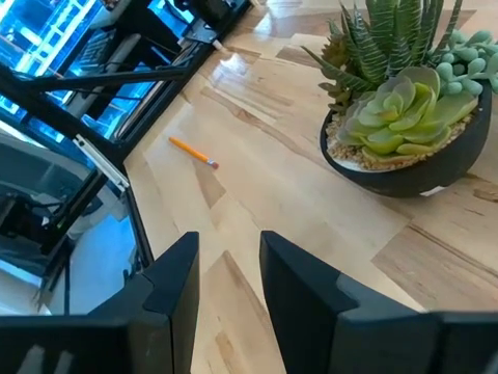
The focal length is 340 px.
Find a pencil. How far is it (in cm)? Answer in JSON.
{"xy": [175, 140], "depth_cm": 58.1}
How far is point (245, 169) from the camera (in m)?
0.407
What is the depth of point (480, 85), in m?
0.192
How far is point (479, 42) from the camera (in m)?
0.205
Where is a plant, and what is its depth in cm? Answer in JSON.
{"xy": [398, 119], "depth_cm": 19.5}
